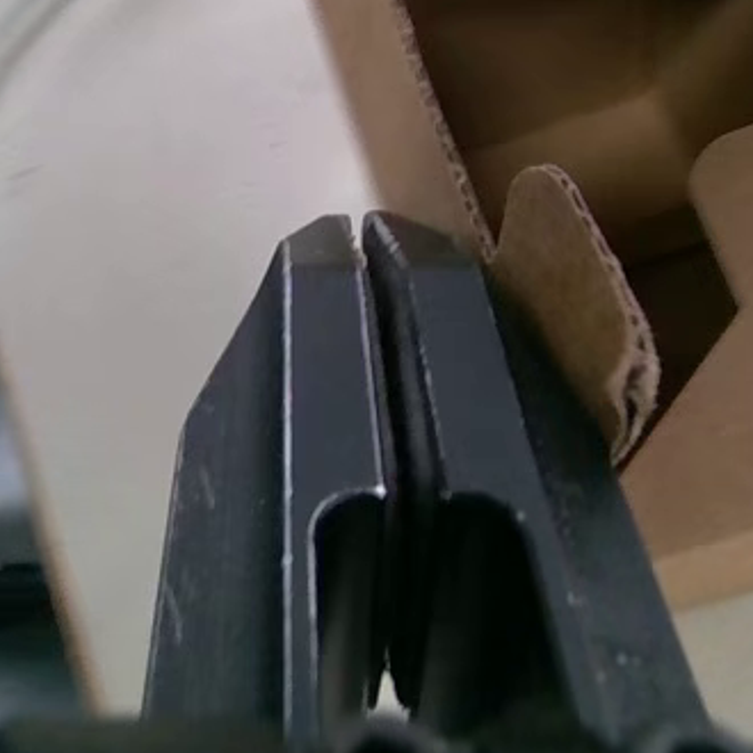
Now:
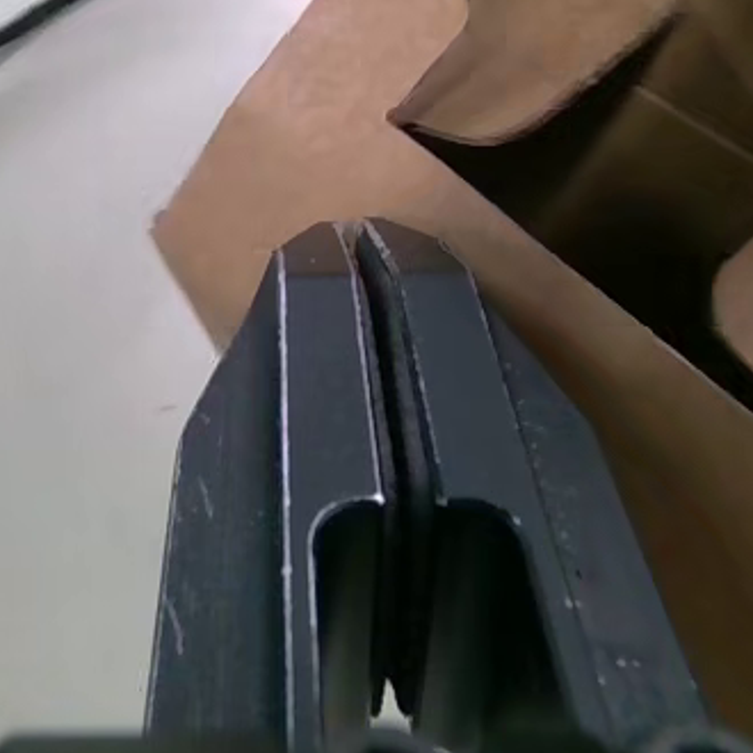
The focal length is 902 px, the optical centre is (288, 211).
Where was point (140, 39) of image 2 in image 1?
out of view
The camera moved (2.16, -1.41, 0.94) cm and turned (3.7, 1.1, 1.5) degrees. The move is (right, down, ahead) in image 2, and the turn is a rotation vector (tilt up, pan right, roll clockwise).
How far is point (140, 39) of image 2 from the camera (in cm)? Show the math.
In image 1: out of view, so can't triangulate
Depth ≈ 24.6 cm
